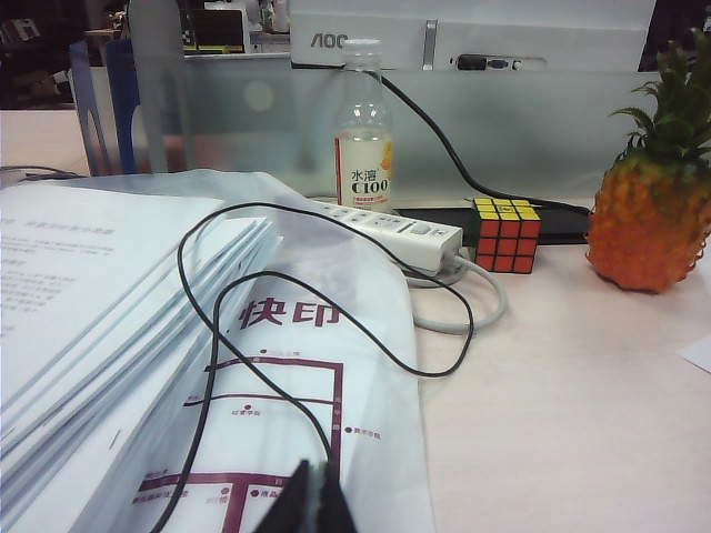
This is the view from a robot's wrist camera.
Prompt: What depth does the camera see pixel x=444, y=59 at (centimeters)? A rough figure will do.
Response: 77 cm.

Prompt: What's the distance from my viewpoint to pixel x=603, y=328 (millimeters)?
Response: 423 mm.

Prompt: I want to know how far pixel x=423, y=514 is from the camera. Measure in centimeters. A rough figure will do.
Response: 26 cm.

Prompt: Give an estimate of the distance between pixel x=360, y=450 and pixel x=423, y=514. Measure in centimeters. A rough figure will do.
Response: 5 cm.

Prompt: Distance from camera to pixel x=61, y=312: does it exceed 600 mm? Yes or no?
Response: No.

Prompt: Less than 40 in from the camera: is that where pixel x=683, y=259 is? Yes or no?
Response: Yes.

